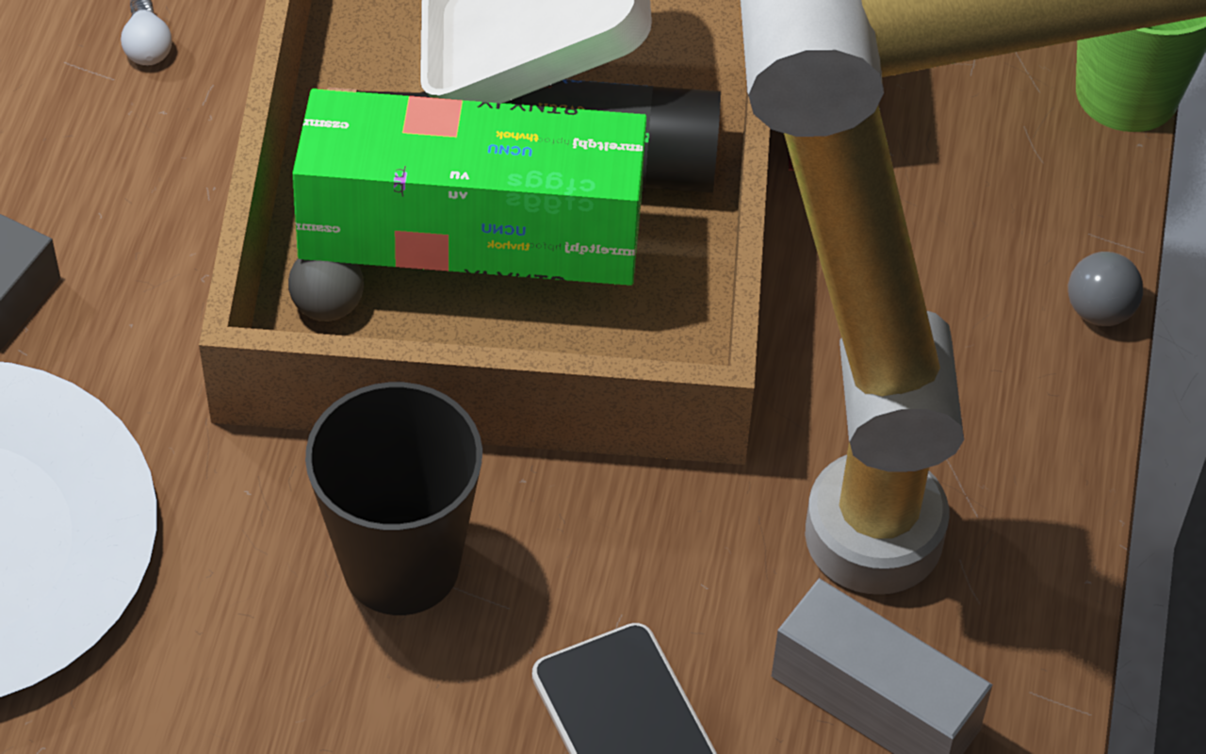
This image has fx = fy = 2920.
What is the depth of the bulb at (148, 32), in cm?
170.3
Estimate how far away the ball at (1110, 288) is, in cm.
161.4
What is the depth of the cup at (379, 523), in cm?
163.5
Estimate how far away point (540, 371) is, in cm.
157.1
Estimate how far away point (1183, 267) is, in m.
2.723
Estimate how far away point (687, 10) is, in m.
1.818
